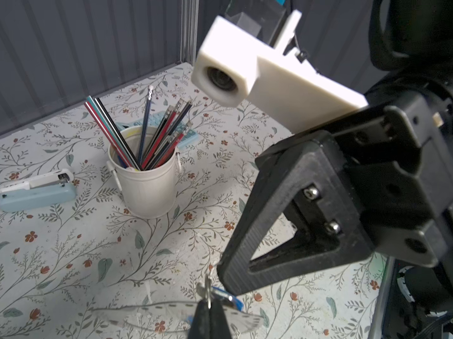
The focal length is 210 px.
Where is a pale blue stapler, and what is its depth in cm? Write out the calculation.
Position in the image: (46, 189)
Edge pixels: (32, 176), (39, 207)
Apparent size = √((39 - 32)² + (207 - 176)²) = 32 px
Physical size ≈ 4.9 cm
Distance from the camera = focal length × physical size / apparent size = 210 × 4.9 / 32 = 32.2 cm
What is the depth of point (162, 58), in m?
0.696
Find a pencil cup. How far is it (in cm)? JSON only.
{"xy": [147, 186], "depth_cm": 30.7}
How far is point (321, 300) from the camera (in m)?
0.328
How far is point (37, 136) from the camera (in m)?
0.448
